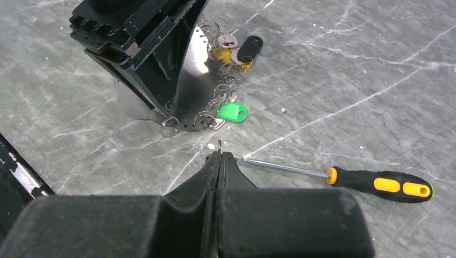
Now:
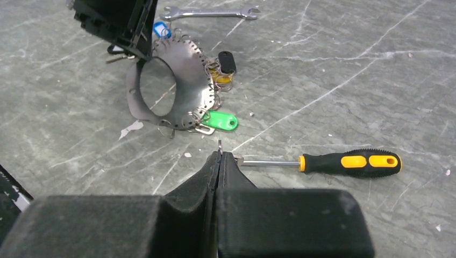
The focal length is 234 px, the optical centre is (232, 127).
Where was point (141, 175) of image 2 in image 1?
[158, 162]
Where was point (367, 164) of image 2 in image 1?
[400, 190]
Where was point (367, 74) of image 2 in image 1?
[408, 85]
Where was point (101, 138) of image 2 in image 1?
[114, 111]
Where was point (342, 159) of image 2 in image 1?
[375, 180]
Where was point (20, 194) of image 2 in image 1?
[18, 164]
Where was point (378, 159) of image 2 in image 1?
[412, 187]
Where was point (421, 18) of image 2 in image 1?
out of view
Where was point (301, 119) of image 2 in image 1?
[334, 125]
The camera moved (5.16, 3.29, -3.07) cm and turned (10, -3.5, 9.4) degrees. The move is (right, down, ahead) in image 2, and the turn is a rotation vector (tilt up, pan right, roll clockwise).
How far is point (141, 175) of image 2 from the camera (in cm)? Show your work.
Match in image 1: (158, 162)
Lens distortion: small
Without the rotation = (158, 162) rotated by (-10, 3.5, -9.4) degrees = (181, 215)
Shift in x = 181 - 141 = 40 px
Pixels from centre = 181 - 232 = -51 px
Depth = (focal length * move right - pixels from centre * move ahead) / shift = (234 * 5.16 - (-51) * (-3.07)) / 40 = (1207.44 - 156.57) / 40 = 1050.87 / 40 = 26.3 cm
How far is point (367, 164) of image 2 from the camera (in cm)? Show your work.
Match in image 1: (400, 190)
Lens distortion: small
Without the rotation = (400, 190) rotated by (-10, 3.5, -9.4) degrees = (446, 207)
Shift in x = 446 - 367 = 79 px
Pixels from centre = 446 - 232 = 214 px
Depth = (focal length * move right - pixels from centre * move ahead) / shift = (234 * 5.16 - 214 * (-3.07)) / 79 = (1207.44 - (-656.98)) / 79 = 1864.42 / 79 = 23.6 cm
